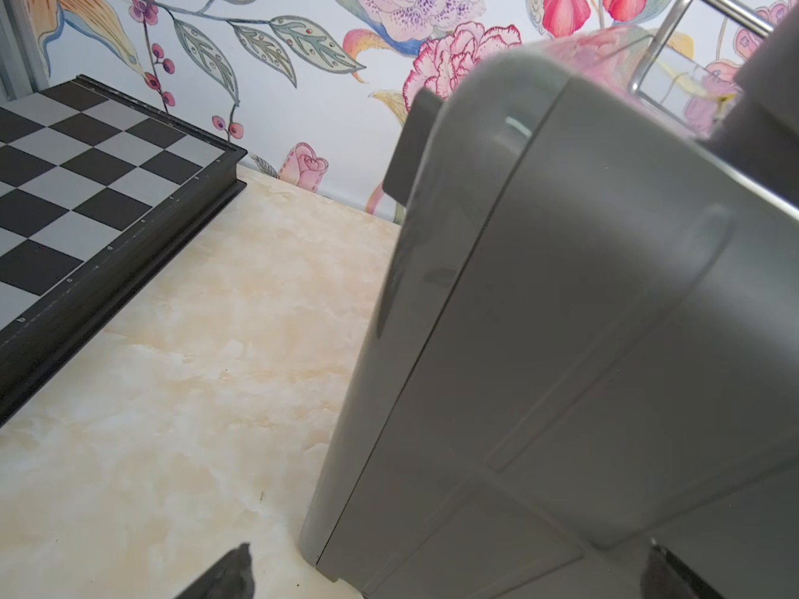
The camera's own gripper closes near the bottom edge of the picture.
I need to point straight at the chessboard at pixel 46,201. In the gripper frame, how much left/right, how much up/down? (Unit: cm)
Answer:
left by 28.6cm / up by 4.7cm
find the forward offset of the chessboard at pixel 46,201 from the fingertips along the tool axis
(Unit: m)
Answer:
0.233m
